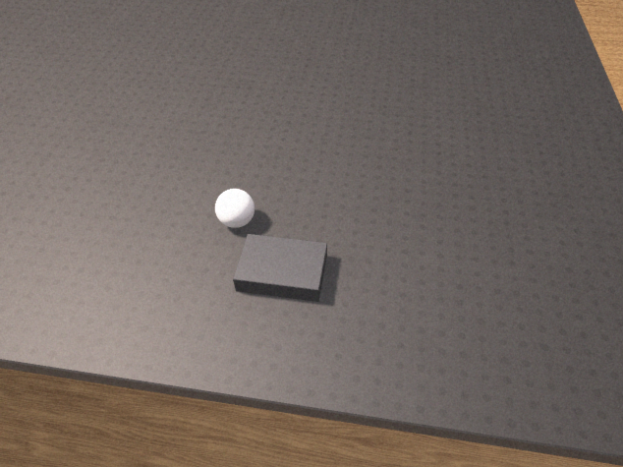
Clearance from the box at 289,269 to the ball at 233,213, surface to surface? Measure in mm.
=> 27 mm
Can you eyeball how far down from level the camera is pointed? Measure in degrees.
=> 50 degrees
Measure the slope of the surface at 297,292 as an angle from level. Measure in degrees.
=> 89 degrees
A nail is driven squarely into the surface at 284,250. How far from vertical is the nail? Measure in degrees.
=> 0 degrees
